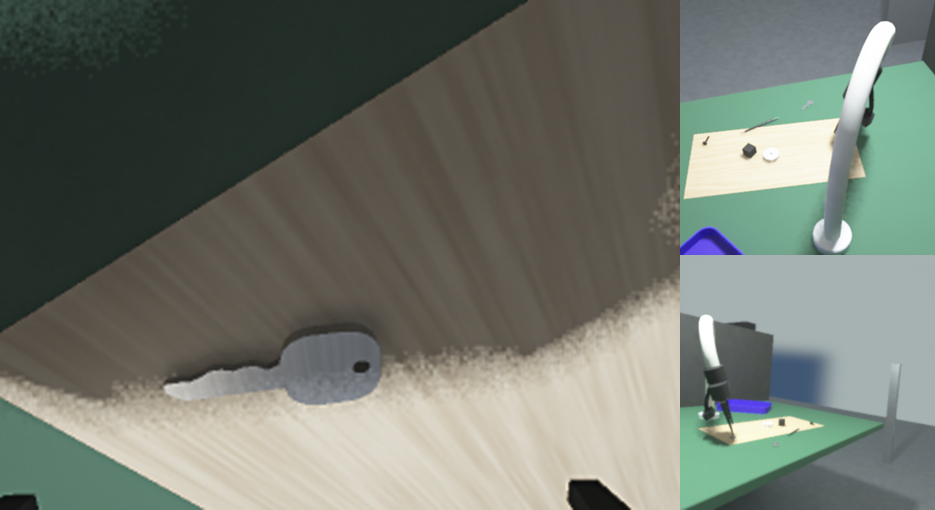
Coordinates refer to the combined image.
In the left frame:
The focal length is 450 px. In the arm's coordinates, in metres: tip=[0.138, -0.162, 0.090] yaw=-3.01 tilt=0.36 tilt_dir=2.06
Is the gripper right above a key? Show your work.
Key: at (301, 369)
Where the gripper would land: (303, 370)
Gap right in the image ≈ -0.001 m
Gap up in the image ≈ 0.001 m
Image right, in the arm's axes = (cos(yaw), sin(yaw)) = (cos(-3.01), sin(-3.01)) = (-0.991, -0.131)
Image up, in the arm's axes = (-sin(yaw), cos(yaw)) = (0.131, -0.991)
Move = gap right * image right + gap up * image up = -0.001 * (-0.991, -0.131) + 0.001 * (0.131, -0.991) = (0.001, -0.001) m
New position = tip + move = (0.138, -0.162) + (0.001, -0.001) = (0.139, -0.163) m
Distance to move = sqrt(0.001^2 + (-0.001)^2) = 0.001 m
Lined up (within 0.02 m)? 0.001 < 0.02, so yes
